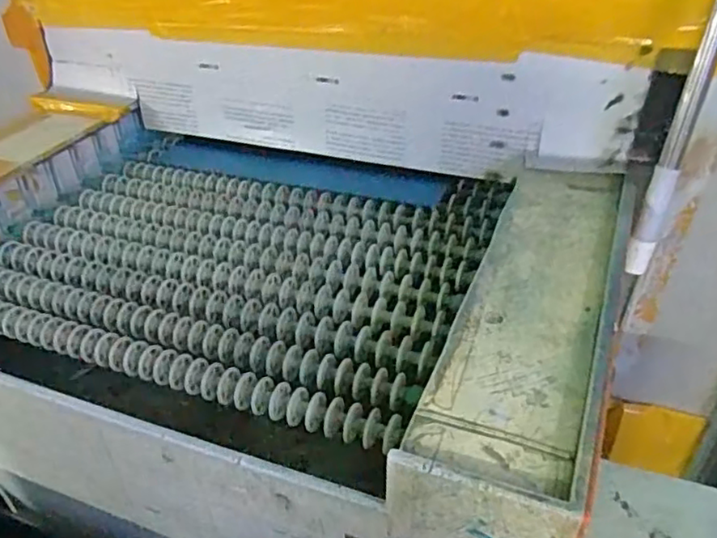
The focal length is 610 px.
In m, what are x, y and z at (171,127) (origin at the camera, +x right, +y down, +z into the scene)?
(-0.363, -0.267, 1.202)

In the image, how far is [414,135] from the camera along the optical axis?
1005 mm

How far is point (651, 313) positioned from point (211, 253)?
0.704 metres

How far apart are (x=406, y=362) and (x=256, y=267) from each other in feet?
0.890

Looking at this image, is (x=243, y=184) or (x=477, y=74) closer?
(x=477, y=74)

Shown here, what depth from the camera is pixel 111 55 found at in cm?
118.0

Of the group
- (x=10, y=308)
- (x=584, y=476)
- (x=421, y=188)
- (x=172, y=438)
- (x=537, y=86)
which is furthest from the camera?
(x=421, y=188)

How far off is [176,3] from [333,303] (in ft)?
2.132

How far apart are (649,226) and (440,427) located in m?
0.480

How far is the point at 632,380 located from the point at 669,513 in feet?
2.135

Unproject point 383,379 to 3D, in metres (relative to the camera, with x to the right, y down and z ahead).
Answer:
(0.025, 0.119, 0.641)

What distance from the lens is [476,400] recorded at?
522mm

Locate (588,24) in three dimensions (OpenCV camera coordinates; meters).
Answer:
(0.292, -0.307, 0.833)

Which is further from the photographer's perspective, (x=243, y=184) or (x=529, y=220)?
(x=243, y=184)

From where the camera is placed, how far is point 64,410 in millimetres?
622

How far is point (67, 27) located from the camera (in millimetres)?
1191

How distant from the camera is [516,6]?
0.855 meters

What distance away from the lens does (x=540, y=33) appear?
2.813 feet

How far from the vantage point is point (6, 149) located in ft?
3.364

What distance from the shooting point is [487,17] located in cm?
87.3

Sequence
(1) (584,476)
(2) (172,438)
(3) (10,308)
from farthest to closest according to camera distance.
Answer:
(3) (10,308), (2) (172,438), (1) (584,476)

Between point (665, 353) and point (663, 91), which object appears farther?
point (665, 353)

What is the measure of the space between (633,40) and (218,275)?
60.9 cm
